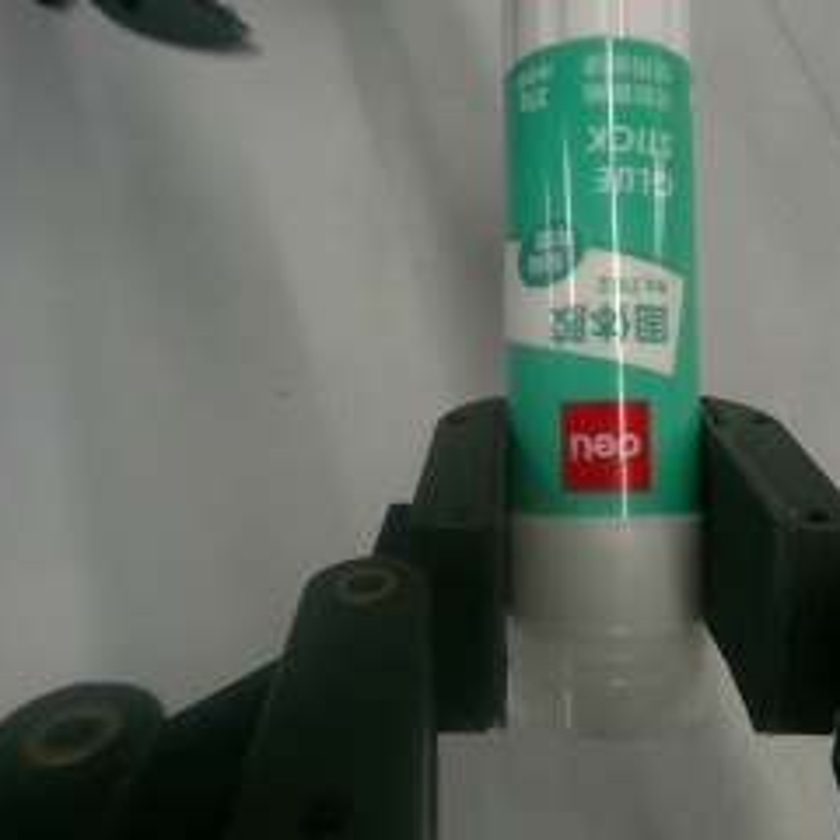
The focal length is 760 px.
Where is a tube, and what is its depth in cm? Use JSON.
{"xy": [600, 232], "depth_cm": 7.7}
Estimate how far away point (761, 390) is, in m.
0.143
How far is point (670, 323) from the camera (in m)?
0.079
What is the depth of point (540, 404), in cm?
7.9
